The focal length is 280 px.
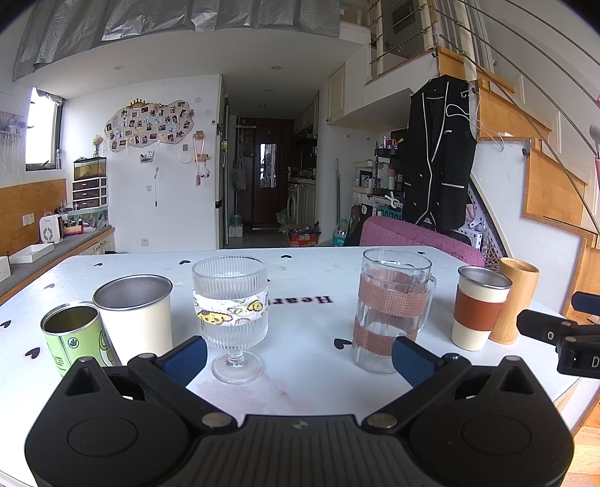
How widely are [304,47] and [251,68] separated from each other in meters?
0.644

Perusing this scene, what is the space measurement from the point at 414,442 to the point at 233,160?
177.30 inches

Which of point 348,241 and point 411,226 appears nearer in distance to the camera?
point 411,226

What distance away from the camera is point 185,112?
83.38 inches

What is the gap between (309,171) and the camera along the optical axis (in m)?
3.728

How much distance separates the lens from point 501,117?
2.417 feet

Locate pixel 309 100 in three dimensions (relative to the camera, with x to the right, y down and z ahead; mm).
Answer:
(123, -2154, 3028)

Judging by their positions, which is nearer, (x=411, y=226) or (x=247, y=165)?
(x=411, y=226)

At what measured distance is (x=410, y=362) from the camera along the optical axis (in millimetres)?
116

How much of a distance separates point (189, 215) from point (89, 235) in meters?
0.974

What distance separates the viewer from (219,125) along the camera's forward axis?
92.39 inches

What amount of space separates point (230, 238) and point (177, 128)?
2.088 m

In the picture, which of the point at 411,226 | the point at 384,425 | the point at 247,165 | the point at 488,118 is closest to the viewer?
the point at 384,425

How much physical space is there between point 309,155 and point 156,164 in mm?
2420

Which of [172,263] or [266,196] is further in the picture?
[266,196]

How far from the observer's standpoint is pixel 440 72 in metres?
0.854

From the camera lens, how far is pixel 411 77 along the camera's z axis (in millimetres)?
1051

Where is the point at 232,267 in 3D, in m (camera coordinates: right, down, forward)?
(-0.068, -0.006, 0.280)

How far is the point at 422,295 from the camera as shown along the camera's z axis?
26.4cm

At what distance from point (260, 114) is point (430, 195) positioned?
3649 mm

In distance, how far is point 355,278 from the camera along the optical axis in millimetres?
582

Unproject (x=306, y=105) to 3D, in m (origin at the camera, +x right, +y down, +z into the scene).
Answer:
(0.101, -2.243, 3.256)

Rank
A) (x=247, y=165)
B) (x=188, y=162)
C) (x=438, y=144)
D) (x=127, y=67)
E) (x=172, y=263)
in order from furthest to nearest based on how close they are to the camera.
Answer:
(x=247, y=165) > (x=188, y=162) > (x=127, y=67) > (x=438, y=144) > (x=172, y=263)
